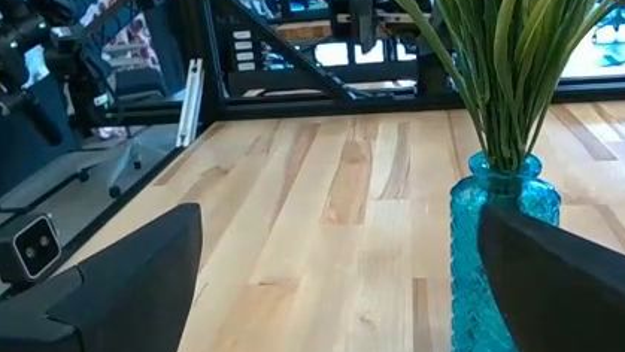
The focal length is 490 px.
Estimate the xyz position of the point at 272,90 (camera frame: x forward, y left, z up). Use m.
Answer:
(0.808, 0.068, 0.145)

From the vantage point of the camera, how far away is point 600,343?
0.07 m

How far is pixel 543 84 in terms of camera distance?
20.7cm

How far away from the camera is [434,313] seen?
0.33m

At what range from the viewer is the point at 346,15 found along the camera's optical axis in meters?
0.57

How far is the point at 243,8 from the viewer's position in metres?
0.75

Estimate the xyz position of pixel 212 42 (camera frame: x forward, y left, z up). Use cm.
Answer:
(75.2, 15.8, 21.1)

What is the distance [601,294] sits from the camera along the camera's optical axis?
7.2cm

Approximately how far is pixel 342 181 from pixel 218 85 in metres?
0.36

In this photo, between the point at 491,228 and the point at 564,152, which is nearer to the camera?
the point at 491,228

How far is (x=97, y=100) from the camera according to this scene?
2.797 feet

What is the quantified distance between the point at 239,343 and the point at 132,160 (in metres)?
0.40

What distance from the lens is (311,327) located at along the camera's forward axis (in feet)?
1.09

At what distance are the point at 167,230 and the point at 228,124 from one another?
65.6 centimetres

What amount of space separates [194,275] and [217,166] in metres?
0.50

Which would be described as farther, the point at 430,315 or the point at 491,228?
the point at 430,315

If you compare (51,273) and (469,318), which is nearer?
(469,318)
